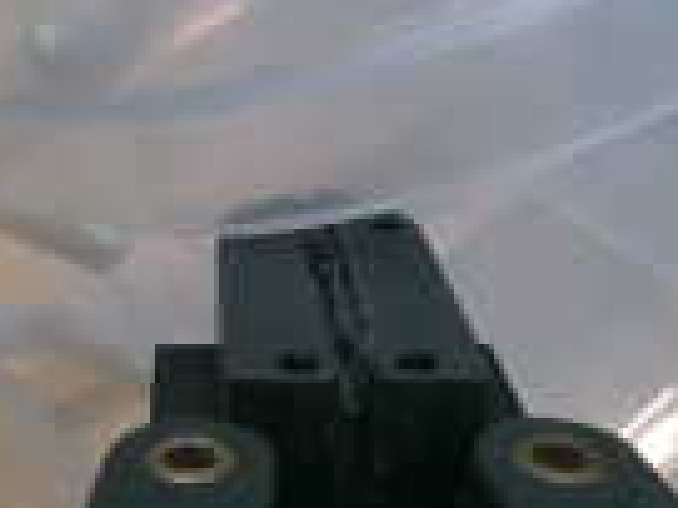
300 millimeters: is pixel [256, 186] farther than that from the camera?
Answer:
No
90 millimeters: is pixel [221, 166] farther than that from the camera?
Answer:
Yes
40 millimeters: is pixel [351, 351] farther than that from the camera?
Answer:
Yes
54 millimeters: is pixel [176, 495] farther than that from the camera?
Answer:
Yes
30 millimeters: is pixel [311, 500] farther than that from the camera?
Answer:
Yes
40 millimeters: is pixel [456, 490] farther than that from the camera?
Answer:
Yes
